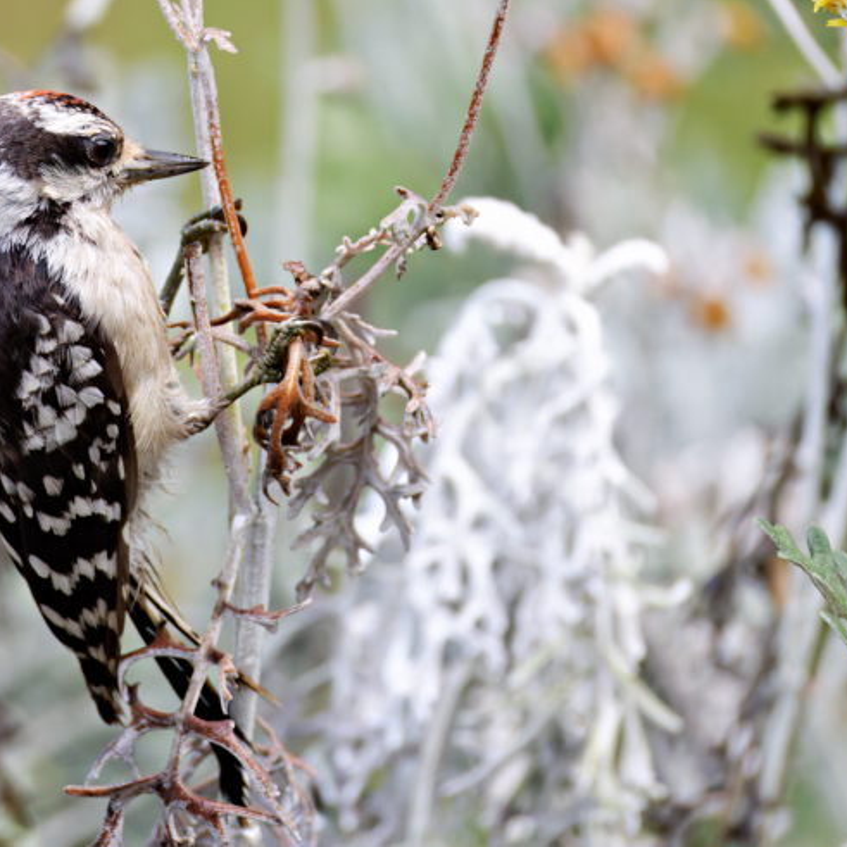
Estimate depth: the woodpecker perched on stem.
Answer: The camera is 13.3 inches from the woodpecker perched on stem.
